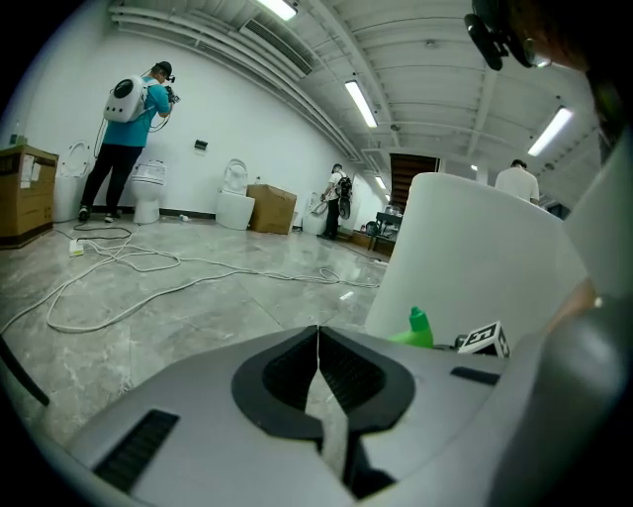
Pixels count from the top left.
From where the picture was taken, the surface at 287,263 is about 104.2 centimeters away.
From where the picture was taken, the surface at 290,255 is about 125.0 centimeters away.
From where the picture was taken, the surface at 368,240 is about 363.4 centimeters away.
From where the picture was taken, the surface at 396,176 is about 407.3 centimeters away.
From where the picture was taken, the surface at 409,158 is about 335.9 centimeters away.
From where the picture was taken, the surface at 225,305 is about 45.3 centimeters away.
